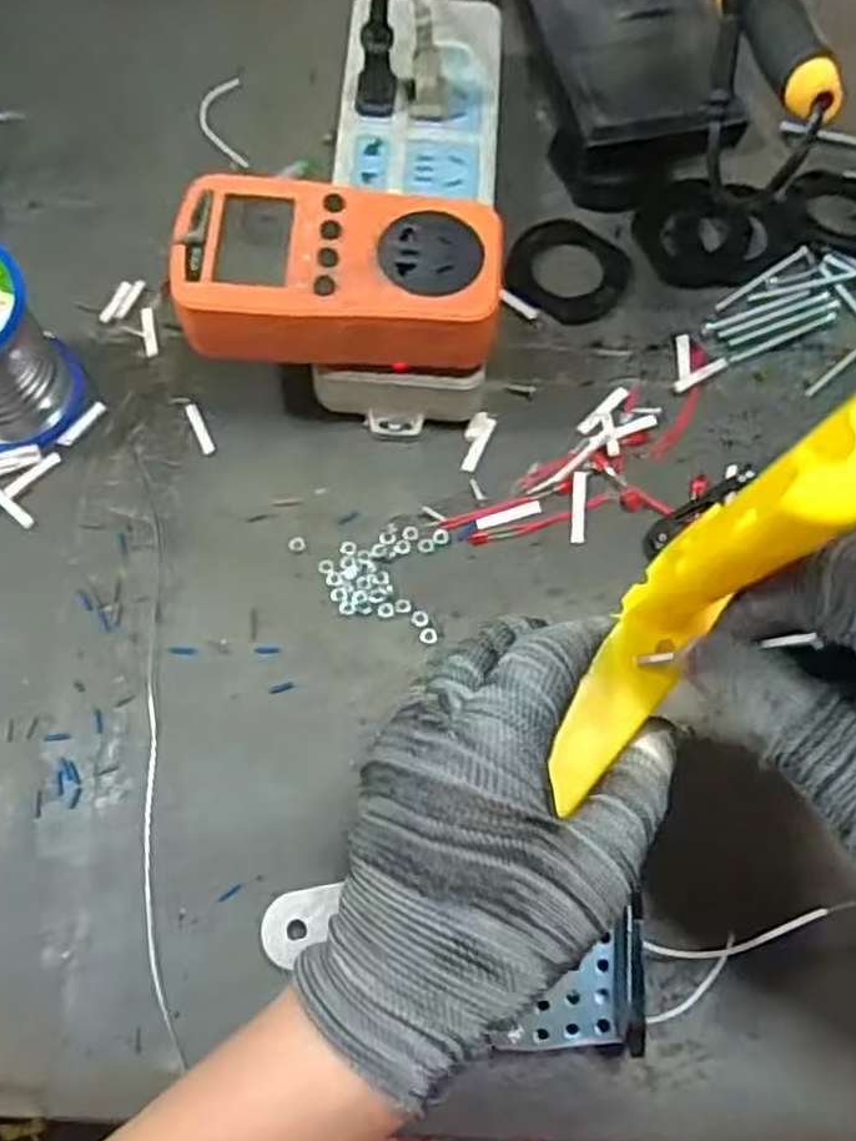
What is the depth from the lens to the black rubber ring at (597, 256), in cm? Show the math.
Opposite edges: (515, 239), (617, 305)
True size parallel to the image plane ~ 6.0 cm
Size in the image = sqrt((617 - 515)**2 + (305 - 239)**2) = 121 px
Focal length ~ 830 px
Depth = focal length * true size / size in the image = 830 * 6.0 / 121 = 41.2 cm
